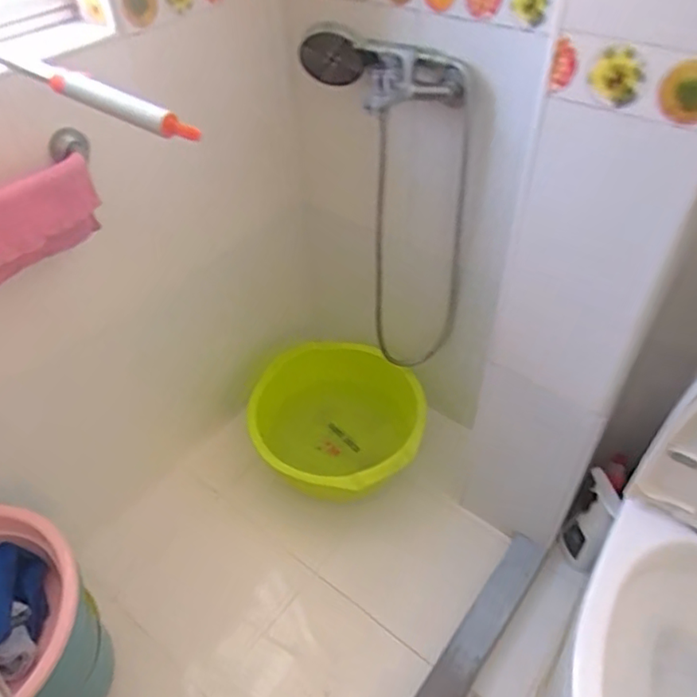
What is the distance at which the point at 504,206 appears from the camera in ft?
3.468

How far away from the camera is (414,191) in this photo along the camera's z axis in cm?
111.1

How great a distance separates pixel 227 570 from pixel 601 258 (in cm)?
100.2

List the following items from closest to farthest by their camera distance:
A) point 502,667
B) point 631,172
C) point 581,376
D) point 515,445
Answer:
point 631,172 → point 502,667 → point 581,376 → point 515,445

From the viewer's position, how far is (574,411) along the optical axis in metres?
1.267

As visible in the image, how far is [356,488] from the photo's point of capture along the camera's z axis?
1.183 m

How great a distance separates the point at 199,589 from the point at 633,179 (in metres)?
1.141

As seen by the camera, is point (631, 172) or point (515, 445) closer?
point (631, 172)

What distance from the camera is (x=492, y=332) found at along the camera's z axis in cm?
130.2

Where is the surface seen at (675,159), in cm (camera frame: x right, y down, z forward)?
(39.5, -22.9, 69.7)

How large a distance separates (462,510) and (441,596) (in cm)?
21.0

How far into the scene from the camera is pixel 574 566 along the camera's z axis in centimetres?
124.8

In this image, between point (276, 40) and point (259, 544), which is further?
point (259, 544)

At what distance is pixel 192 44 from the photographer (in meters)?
1.036

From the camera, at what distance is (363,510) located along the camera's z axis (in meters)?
1.380

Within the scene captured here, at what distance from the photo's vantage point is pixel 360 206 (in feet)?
4.143

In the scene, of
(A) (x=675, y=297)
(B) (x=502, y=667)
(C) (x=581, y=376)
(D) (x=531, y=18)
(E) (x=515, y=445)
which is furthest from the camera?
(E) (x=515, y=445)

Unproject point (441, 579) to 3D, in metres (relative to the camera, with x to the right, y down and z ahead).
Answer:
(0.197, 0.492, 1.226)

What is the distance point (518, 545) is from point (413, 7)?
3.546 feet

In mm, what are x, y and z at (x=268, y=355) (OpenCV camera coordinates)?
(-211, 18, 1521)

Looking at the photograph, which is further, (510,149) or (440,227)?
(440,227)

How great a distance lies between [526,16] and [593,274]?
1.450 ft

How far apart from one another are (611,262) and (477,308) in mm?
346
